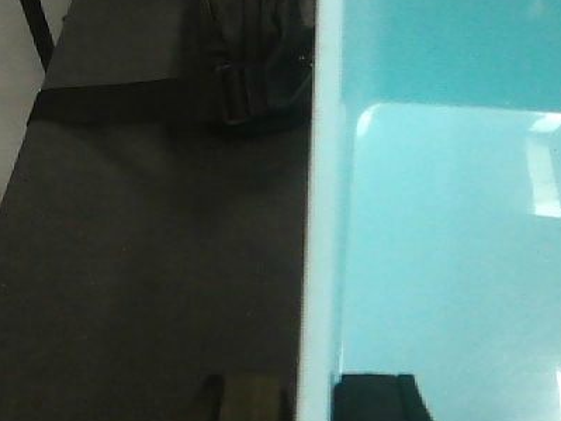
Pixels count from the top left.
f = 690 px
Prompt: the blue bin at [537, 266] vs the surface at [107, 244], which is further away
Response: The surface at [107, 244].

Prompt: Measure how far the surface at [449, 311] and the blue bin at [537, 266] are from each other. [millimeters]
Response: About 30 mm.

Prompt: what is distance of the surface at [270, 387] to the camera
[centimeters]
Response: About 9.7 cm.

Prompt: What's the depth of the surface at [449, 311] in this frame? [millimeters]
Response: About 199 mm.

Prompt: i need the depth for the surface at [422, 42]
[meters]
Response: About 0.205 m.

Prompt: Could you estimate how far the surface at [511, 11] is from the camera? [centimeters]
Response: About 19.5 cm.

